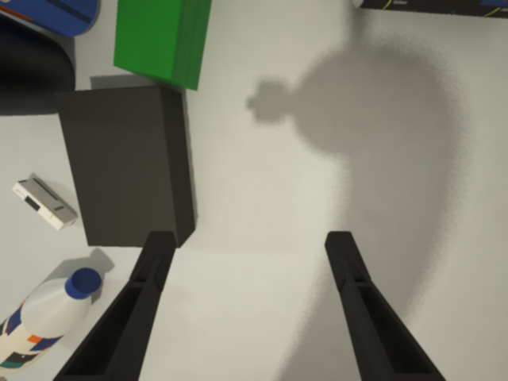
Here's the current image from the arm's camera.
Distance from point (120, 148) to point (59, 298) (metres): 0.177
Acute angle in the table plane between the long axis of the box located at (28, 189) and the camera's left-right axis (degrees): 46
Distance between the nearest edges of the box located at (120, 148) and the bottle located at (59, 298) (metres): 0.047
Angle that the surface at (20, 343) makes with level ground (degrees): 6
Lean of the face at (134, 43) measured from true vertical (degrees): 90
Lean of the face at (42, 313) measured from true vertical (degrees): 60
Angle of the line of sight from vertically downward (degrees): 16
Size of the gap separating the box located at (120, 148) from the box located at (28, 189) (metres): 0.046
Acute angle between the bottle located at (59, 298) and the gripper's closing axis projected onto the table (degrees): 42
